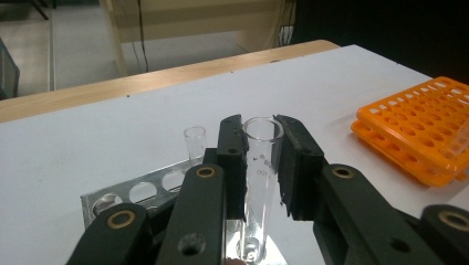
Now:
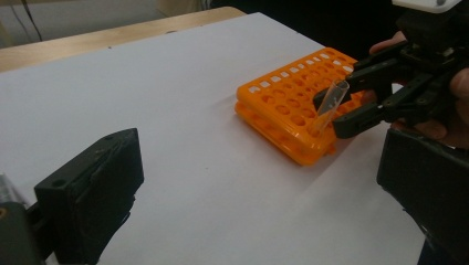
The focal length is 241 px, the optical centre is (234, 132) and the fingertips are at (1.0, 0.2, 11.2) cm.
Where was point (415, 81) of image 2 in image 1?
out of view
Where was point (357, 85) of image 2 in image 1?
out of view
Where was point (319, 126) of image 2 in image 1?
[451, 149]
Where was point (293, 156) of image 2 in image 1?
[419, 176]
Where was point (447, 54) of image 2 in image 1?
out of view
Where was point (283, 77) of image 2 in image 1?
[400, 102]
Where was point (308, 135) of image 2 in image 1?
[440, 156]
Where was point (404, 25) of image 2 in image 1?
out of view
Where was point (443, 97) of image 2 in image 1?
out of view
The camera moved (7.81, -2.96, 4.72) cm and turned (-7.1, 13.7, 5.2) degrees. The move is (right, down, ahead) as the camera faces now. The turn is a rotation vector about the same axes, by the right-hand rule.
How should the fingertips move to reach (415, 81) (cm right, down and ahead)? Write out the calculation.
Same point in image 1: out of view, so can't triangulate
Depth by eye ~ 21.0 cm
Right of the camera ~ 16.0 cm
Down from the camera ~ -4.6 cm
From the fingertips = (right, down, depth) - fingertips = (16.0, -4.6, 21.0) - (1.0, 0.2, 11.2) = (15.0, -4.8, 9.8) cm
Between the fingers? no
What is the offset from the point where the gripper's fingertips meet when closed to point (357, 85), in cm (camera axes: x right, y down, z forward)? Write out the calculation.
Same point in image 1: out of view, so can't triangulate
Depth by eye ~ 24.8 cm
Right of the camera ~ 12.8 cm
Down from the camera ~ -4.9 cm
From the fingertips = (right, down, depth) - fingertips = (12.8, -4.9, 24.8) - (1.0, 0.2, 11.2) = (11.8, -5.1, 13.6) cm
Between the fingers? no
